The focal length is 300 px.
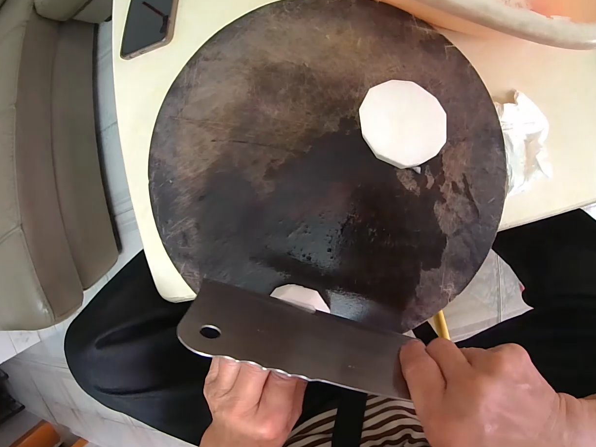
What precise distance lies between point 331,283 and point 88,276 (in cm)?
75.4

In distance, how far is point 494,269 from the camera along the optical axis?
66.8 cm

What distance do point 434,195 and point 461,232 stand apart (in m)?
0.037

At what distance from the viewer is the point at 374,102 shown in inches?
7.14

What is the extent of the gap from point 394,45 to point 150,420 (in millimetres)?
431

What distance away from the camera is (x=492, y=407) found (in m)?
0.101

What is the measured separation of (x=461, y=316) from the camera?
2.295 feet

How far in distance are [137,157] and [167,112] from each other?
8.9 cm

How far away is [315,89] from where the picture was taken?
0.221 metres

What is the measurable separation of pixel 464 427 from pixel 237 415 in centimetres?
13.8

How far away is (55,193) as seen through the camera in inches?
25.49

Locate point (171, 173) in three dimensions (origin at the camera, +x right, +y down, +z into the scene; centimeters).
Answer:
(-11.3, -4.5, 25.1)

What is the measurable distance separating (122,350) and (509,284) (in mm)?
866

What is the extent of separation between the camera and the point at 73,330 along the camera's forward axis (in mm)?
246

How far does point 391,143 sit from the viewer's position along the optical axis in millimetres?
184

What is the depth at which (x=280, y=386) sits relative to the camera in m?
0.179

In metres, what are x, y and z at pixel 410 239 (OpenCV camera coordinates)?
(0.087, 0.011, 0.222)

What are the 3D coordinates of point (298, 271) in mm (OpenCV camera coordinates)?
(1, 39, 242)
